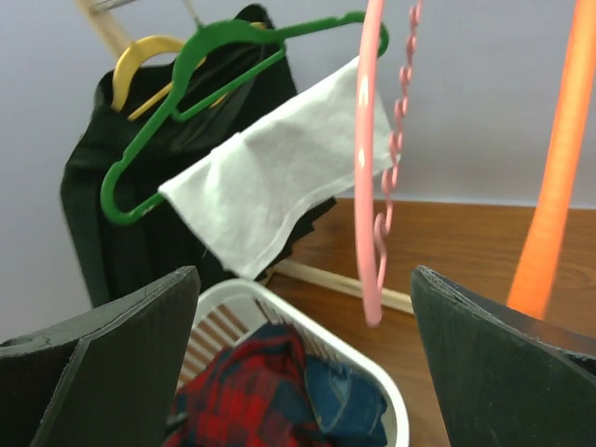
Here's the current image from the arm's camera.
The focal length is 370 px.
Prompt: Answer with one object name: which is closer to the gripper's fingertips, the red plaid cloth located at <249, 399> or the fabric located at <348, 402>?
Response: The fabric.

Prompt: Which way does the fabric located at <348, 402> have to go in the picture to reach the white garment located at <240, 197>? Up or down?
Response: Up.

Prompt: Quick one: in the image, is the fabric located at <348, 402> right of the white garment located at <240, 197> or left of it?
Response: Right.

